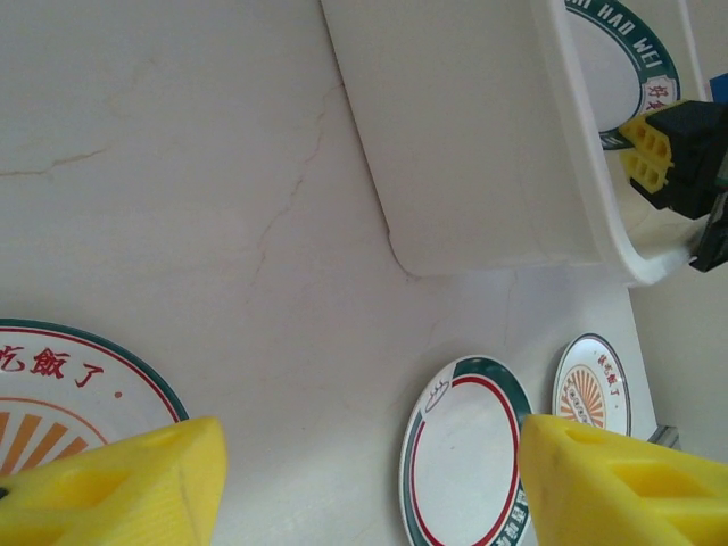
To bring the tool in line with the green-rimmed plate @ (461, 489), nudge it right.
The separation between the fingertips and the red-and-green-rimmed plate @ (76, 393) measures 7.4 inches.
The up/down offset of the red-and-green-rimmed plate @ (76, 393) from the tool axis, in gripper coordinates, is 2.9 inches down.
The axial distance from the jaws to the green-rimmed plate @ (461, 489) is 7.5 inches.
